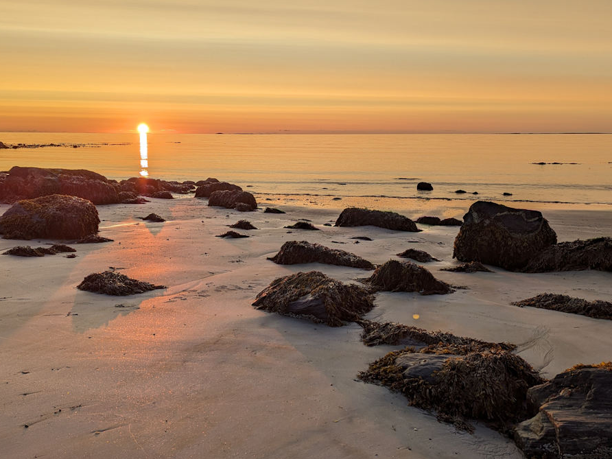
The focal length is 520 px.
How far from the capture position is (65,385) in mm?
4629

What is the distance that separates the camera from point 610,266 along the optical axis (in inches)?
374

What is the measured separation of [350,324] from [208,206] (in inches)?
584

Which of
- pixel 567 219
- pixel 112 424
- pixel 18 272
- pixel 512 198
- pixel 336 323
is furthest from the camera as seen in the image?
pixel 512 198

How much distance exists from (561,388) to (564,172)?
46545 mm

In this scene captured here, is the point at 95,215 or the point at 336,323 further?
the point at 95,215

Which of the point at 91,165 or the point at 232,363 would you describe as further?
the point at 91,165

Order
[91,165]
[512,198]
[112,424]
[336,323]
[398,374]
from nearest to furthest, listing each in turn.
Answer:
[112,424]
[398,374]
[336,323]
[512,198]
[91,165]

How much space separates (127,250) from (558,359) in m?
8.32

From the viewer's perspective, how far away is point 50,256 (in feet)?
32.4

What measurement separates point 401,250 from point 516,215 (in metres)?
2.58

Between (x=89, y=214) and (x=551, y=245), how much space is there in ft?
33.6

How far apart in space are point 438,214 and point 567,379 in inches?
690

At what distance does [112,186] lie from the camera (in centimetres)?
2080

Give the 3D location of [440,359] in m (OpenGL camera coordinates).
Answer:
(1.25, -1.20, -4.89)

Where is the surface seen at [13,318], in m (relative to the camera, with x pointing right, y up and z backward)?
(-3.61, -1.10, -6.29)

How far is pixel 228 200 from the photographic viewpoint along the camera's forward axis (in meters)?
20.6

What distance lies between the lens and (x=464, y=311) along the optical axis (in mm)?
7083

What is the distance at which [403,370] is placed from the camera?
489cm

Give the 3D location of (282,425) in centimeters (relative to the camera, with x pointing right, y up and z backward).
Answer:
(-19, -156, -416)

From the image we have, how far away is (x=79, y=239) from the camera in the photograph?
11601mm

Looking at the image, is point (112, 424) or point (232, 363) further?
point (232, 363)

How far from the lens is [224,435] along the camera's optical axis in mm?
3975
